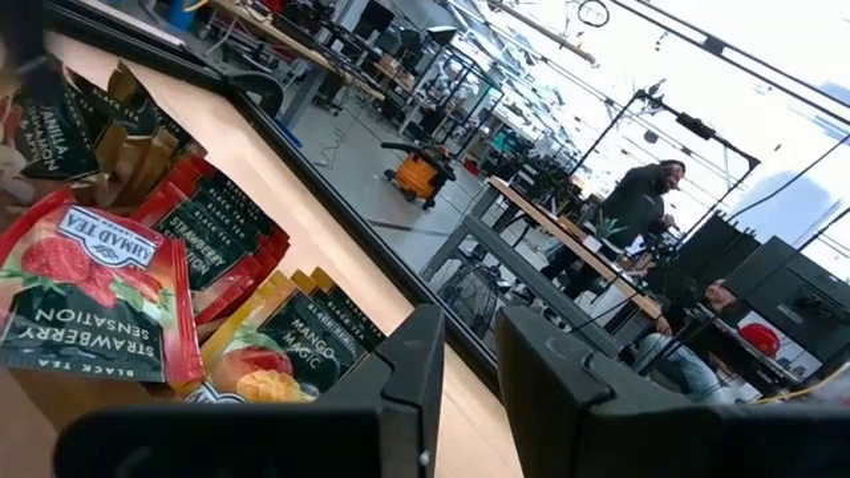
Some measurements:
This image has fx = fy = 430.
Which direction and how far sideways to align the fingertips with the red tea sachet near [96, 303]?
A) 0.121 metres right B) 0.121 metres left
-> B
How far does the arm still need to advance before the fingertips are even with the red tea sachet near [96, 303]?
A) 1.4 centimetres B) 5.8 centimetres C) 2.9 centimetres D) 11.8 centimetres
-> C
